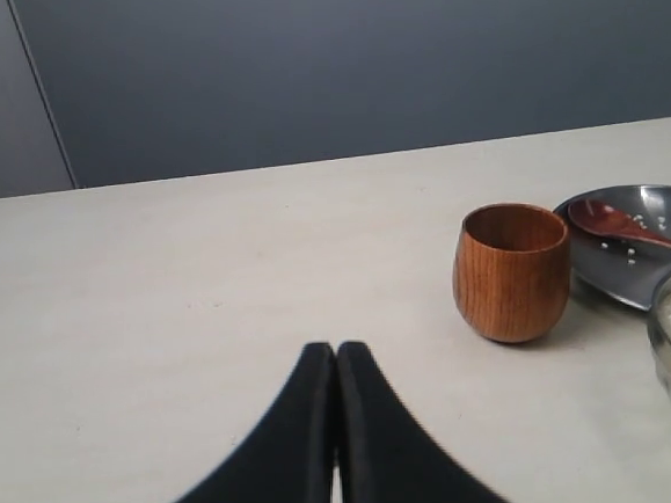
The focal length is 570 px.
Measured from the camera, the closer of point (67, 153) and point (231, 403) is point (231, 403).
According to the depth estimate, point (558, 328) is 398 millimetres from the camera.
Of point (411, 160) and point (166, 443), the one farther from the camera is point (411, 160).
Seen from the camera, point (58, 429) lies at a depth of 361 millimetres.
